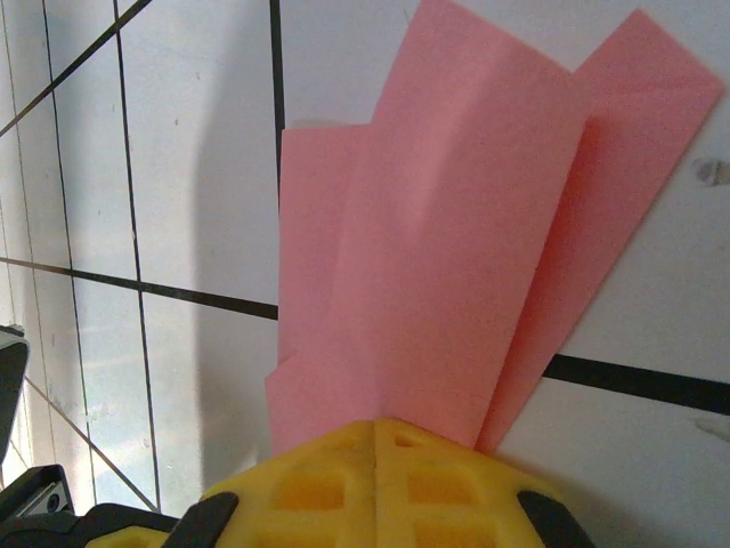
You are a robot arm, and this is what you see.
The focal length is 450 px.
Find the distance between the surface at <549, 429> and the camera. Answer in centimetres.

7.0 centimetres

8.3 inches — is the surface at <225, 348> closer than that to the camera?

Yes

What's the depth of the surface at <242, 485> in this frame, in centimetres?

6.7 centimetres

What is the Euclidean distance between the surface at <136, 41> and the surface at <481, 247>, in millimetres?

156 millimetres

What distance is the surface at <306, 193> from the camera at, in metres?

0.104 metres

